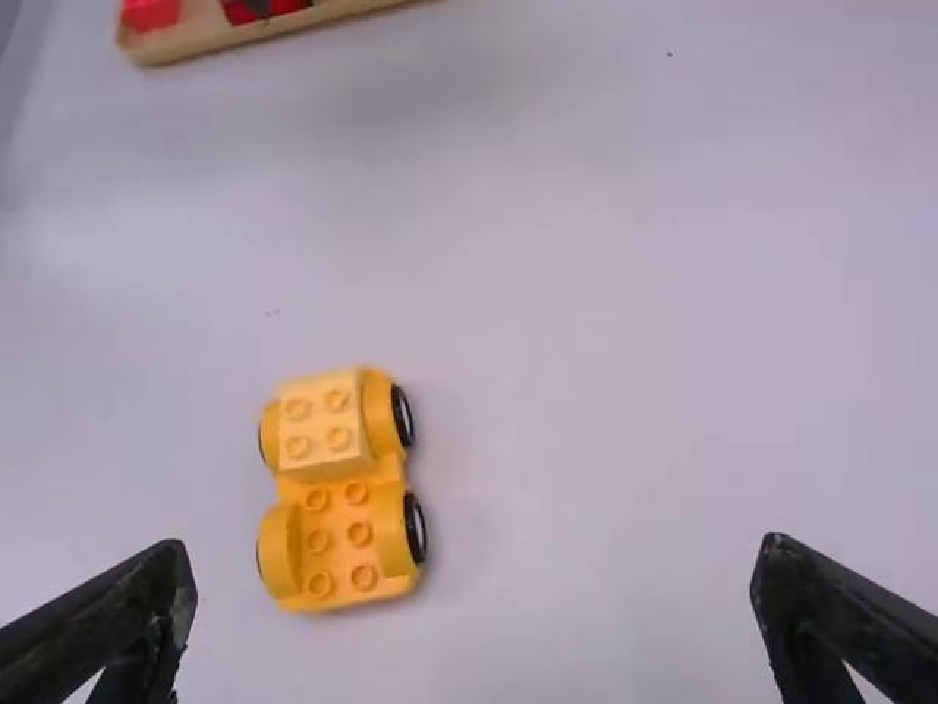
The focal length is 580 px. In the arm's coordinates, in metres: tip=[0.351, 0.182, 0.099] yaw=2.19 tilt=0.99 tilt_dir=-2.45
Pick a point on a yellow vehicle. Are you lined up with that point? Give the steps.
Yellow vehicle: at (343, 536)
Where the gripper would land if lowered vertically: (515, 639)
Error right in the image ~ -0.065 m
Error up in the image ~ 0.035 m
Image right, in the arm's axes = (cos(yaw), sin(yaw)) = (cos(2.19), sin(2.19)) = (-0.580, 0.814)
Image up, in the arm's axes = (-sin(yaw), cos(yaw)) = (-0.814, -0.580)
Move = error right * image right + error up * image up = -0.065 * (-0.580, 0.814) + 0.035 * (-0.814, -0.580) = (0.009, -0.073) m
Goal = tip + move = (0.351, 0.182) + (0.009, -0.073) = (0.360, 0.109) m
Distance to move = sqrt(0.009**2 + (-0.073)**2) = 0.074 m
Lined up (within 0.02 m)? 0.074 >= 0.02, so no
